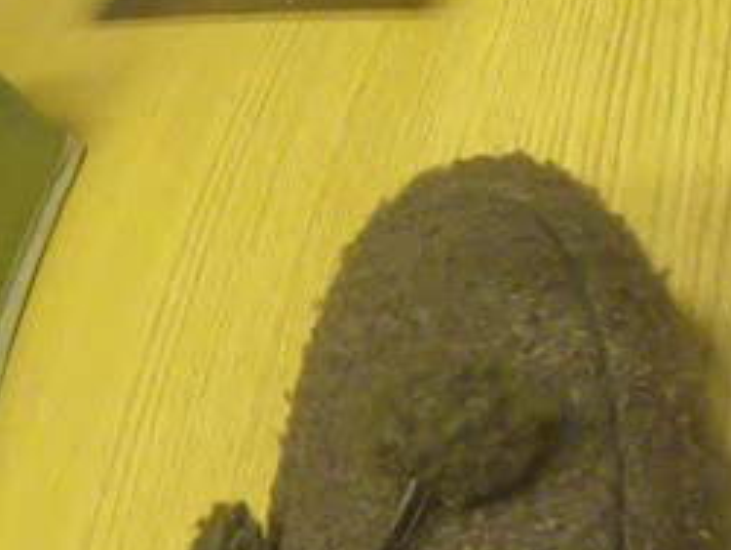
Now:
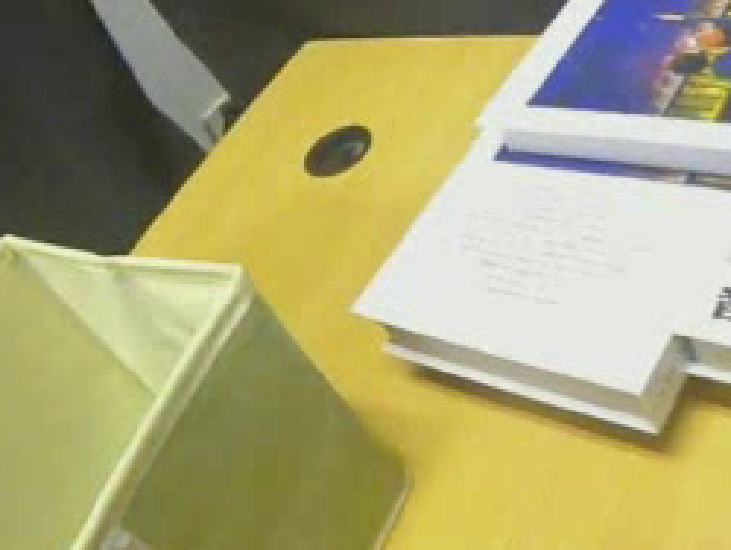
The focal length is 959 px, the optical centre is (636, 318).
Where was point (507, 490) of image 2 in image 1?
[203, 120]
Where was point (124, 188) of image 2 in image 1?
out of view
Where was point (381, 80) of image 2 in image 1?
out of view
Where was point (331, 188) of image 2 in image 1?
out of view
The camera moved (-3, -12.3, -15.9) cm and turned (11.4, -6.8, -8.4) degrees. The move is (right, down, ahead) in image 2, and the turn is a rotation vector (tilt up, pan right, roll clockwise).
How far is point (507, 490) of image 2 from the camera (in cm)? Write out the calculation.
In image 1: (203, 120)
Lens distortion: too large to triangulate
Depth by eye ≈ 44.8 cm
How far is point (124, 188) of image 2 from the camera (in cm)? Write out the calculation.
In image 1: out of view, so can't triangulate
Depth by eye ≈ 98.4 cm
